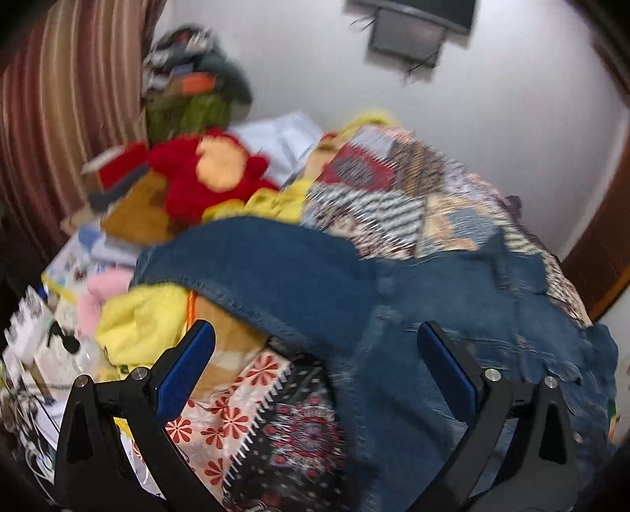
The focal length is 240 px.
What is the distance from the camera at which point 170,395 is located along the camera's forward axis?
64 mm

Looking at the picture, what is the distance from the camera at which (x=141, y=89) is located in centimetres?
91.5

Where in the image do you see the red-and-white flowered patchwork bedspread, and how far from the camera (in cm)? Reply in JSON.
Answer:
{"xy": [243, 418], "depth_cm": 21.0}

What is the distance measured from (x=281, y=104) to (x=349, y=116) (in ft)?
1.488

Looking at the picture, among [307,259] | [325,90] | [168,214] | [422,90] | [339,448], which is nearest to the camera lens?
[339,448]

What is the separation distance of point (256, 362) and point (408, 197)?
0.423 meters

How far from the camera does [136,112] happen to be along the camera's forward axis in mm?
971

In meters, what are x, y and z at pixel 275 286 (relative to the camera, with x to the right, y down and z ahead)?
(-0.042, 0.035, 0.256)

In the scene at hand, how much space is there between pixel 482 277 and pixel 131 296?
0.494 m

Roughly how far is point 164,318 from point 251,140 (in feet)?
2.148

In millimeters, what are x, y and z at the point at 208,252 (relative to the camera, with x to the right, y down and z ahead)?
(-132, -2, 278)

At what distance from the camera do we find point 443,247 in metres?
0.392

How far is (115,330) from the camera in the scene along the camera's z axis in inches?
8.39

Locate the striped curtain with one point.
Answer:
(59,102)

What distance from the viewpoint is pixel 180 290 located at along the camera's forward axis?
8.98 inches

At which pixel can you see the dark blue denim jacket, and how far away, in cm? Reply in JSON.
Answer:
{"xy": [413, 315], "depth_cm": 28.3}

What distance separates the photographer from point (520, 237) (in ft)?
1.523

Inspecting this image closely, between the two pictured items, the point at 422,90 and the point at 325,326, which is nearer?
the point at 325,326

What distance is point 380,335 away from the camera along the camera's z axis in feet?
0.837

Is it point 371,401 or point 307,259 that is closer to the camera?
point 371,401
